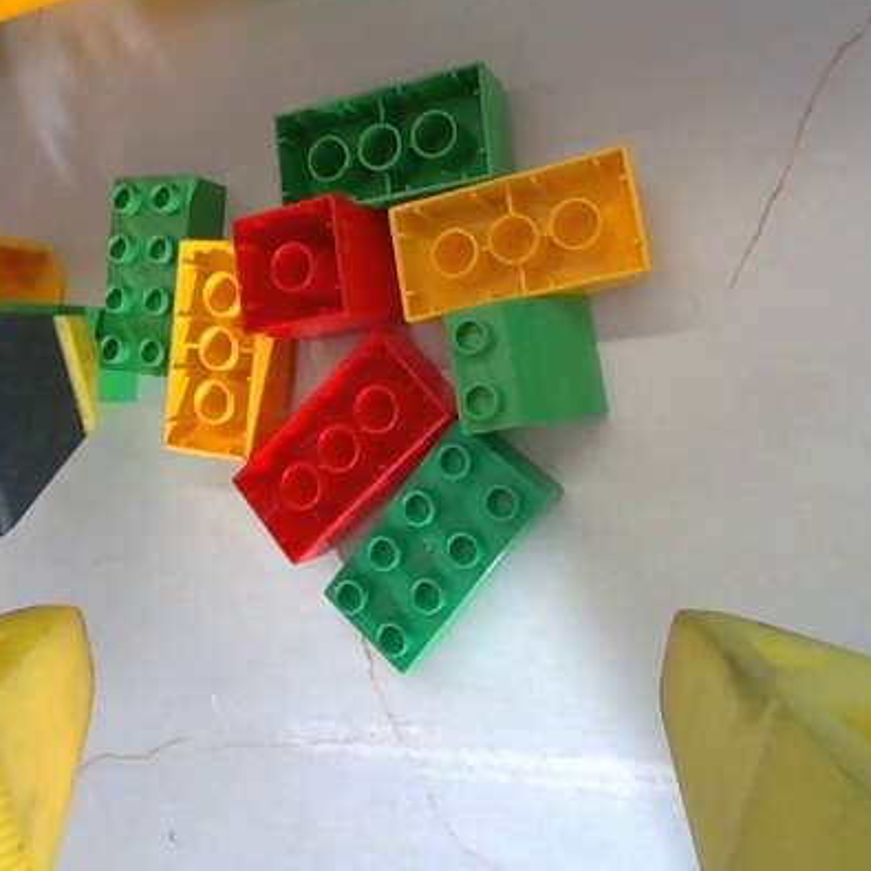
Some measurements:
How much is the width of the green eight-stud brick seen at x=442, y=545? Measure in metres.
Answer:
0.031 m
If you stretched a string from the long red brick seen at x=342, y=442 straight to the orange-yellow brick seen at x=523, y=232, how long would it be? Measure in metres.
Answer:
0.075 m
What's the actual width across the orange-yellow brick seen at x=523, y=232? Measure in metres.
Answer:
0.032 m
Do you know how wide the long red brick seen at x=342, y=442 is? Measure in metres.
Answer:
0.036 m
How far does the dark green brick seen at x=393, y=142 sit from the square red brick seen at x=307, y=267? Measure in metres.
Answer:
0.044 m
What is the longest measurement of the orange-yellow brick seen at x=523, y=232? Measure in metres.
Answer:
0.064 m
